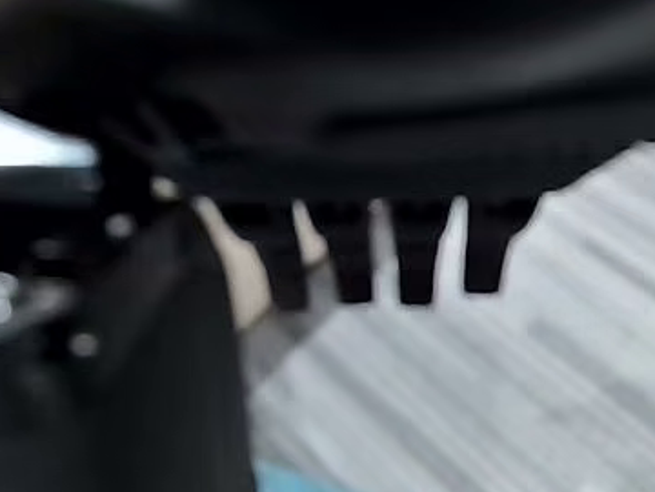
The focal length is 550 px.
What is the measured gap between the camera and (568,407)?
0.568 metres

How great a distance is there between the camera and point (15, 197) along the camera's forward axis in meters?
0.087

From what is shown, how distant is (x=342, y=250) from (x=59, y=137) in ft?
0.181

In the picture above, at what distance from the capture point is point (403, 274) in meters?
0.127

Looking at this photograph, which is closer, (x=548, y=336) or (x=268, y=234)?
(x=268, y=234)

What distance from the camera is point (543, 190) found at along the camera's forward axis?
7.8cm

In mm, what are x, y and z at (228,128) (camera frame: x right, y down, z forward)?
(-11, -13, 68)

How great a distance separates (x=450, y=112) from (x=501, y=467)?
0.581 metres

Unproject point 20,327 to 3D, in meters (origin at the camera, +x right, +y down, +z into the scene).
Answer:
(-0.038, 0.011, 0.076)

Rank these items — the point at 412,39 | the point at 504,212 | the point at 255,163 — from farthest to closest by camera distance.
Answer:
the point at 504,212 → the point at 255,163 → the point at 412,39

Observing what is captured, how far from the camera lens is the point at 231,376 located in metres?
0.107

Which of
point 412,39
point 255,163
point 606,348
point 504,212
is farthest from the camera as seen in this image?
point 606,348

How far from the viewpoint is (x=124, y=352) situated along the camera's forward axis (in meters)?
0.085

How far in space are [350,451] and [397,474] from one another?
62 mm

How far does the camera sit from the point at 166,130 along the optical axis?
6.9cm

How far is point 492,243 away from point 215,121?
0.226ft

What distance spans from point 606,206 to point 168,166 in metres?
0.711

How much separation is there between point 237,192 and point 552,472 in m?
0.575

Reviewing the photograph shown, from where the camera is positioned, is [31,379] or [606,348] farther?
[606,348]

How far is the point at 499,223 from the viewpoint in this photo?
0.107 metres

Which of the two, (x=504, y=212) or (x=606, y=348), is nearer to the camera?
(x=504, y=212)

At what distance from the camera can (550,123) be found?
0.062m

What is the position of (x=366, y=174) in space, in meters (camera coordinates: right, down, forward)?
(0.005, -0.009, 0.074)
